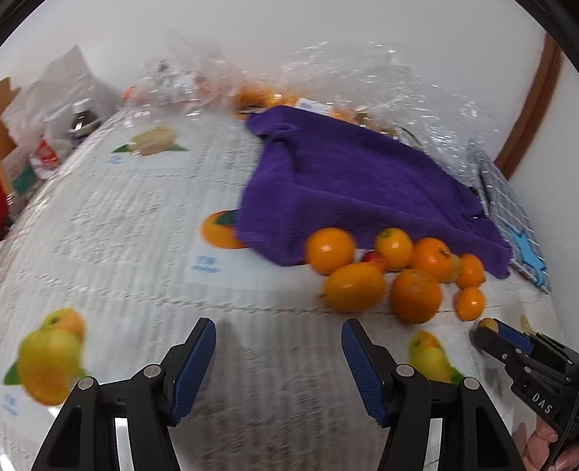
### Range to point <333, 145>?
12.7 inches

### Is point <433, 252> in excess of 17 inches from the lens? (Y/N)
N

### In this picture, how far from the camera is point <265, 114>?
11.5 inches

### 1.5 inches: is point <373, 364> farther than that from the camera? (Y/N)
Y

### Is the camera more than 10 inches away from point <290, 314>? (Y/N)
N

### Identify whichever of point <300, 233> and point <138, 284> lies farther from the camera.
point <300, 233>

